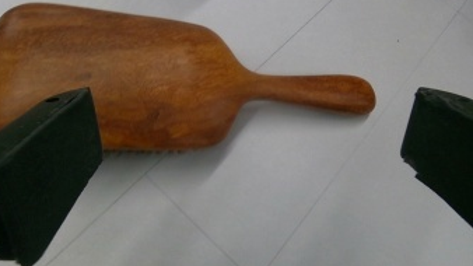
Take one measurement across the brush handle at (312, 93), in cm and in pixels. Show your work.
Real span ≈ 2.2 cm
Endpoints: (311, 106), (315, 75)
Apparent span = √((315 - 311)² + (106 - 75)²) = 31 px
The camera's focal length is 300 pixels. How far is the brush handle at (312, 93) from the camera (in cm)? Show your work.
Depth = focal length × real span / apparent span = 300 × 2.2 / 31 = 21.3 cm
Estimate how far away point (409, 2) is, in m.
0.279
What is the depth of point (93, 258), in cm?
16.8
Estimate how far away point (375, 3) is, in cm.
27.1
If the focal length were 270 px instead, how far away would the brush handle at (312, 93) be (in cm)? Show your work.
Depth = focal length × real span / apparent span = 270 × 2.2 / 31 = 19.2 cm
